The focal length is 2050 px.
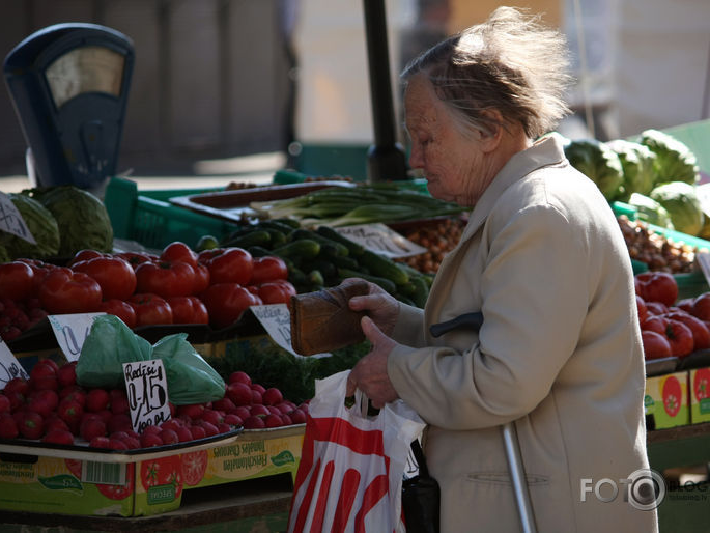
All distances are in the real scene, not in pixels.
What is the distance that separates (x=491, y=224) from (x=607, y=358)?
328mm

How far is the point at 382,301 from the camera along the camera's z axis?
173 inches

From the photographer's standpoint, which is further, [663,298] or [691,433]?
[663,298]

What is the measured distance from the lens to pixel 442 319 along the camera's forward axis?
4.02 metres

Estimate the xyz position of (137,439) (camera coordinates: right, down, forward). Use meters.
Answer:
(-0.51, 0.40, 4.79)

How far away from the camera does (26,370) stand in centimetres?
606

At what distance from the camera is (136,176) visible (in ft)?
99.1

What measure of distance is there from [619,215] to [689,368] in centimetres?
389

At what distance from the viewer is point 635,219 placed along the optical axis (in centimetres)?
1089

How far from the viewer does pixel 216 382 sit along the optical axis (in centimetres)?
527

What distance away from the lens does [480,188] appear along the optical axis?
4.03m

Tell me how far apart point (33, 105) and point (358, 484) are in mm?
6232

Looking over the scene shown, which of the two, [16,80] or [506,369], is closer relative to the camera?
[506,369]

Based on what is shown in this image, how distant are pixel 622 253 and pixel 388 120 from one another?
800cm

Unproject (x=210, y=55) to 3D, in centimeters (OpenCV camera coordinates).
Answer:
(-249, -364, 3538)

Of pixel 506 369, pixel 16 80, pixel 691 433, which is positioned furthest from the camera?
pixel 16 80

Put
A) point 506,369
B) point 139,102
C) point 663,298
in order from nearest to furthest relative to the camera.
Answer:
point 506,369, point 663,298, point 139,102

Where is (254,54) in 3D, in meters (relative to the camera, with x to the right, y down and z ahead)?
(-1.82, -3.83, 37.07)

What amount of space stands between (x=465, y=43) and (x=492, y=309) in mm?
590

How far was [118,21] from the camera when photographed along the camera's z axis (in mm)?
31586

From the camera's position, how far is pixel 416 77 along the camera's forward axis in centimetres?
399

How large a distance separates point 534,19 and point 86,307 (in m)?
2.58

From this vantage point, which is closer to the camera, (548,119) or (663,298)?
(548,119)
